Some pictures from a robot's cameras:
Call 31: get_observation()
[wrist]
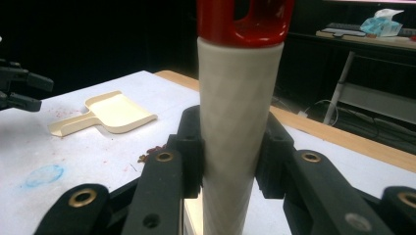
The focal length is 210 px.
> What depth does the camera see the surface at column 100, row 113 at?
About 48.6 centimetres.
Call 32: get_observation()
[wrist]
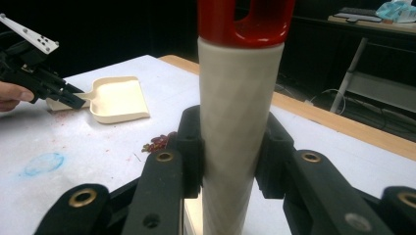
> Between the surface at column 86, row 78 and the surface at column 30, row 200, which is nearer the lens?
I'd say the surface at column 30, row 200.
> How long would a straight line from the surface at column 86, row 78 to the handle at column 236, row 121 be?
About 59.5 centimetres.
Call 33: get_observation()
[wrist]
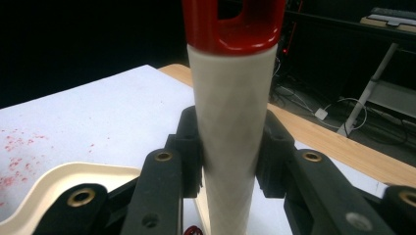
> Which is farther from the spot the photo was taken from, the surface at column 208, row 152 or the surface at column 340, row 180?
That's the surface at column 208, row 152.
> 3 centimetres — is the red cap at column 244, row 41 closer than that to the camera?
No.
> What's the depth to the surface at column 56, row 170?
Its depth is about 23.2 centimetres.
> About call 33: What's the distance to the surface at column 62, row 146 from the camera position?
The surface at column 62, row 146 sits about 30.0 centimetres away.
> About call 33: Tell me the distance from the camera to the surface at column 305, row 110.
161.1 centimetres or so.
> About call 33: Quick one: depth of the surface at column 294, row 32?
Roughly 167.6 centimetres.
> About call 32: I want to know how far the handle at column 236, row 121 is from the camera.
Roughly 6.9 centimetres from the viewpoint.
